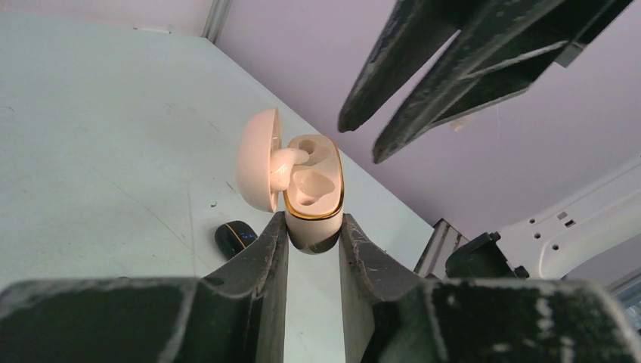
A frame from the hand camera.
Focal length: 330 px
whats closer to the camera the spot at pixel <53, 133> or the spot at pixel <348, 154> the spot at pixel <53, 133>
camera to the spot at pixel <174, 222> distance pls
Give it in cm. 35.4 cm
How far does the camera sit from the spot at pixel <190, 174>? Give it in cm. 42.3 cm
